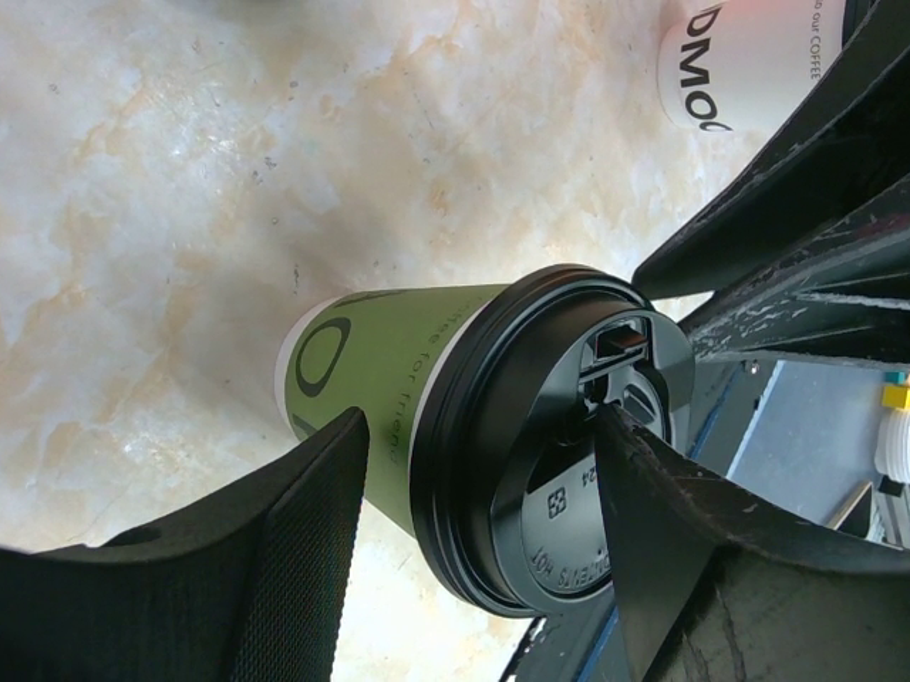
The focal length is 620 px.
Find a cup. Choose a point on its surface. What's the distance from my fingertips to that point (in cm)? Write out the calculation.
Where the fingertips would meet: at (480, 421), depth ≈ 14.9 cm
Cup: at (477, 368), depth ≈ 13.2 cm
Ahead = object depth - fingertip depth = 13.2 - 14.9 = -1.7 cm
Right of the fingertips ≈ -0.1 cm
Down from the fingertips ≈ -1.3 cm
Distance = √(ahead² + right² + down²) = √((-1.7)² + (-0.1)² + (-1.3)²) = 2.1 cm
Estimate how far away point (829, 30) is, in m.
0.276
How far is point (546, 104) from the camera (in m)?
0.294
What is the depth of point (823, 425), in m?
0.613
